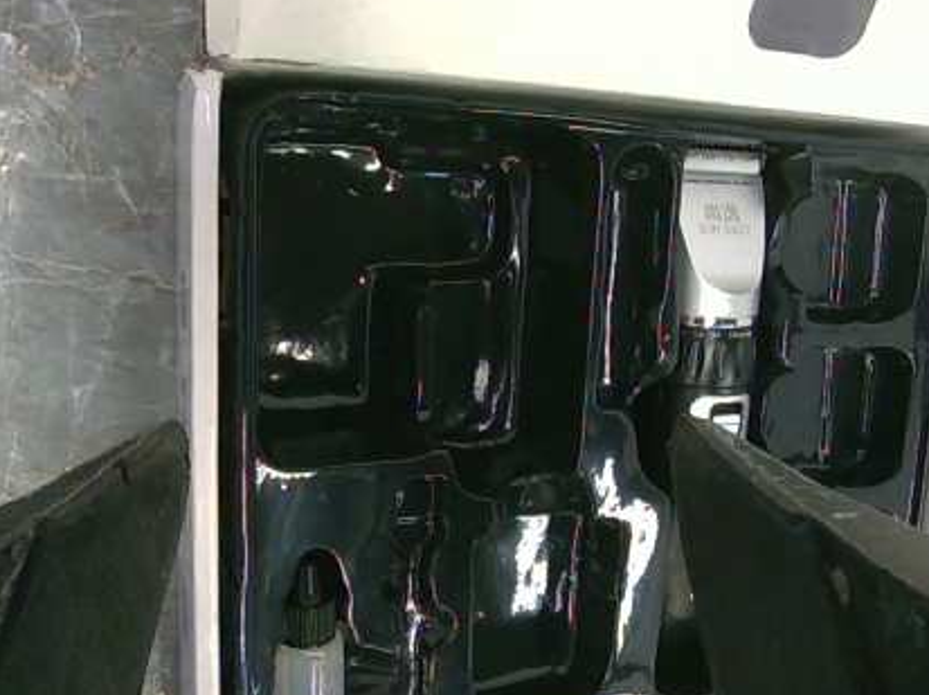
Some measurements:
The distance separating the small bottle at (302, 673) from the fingertips is 12.7 cm.
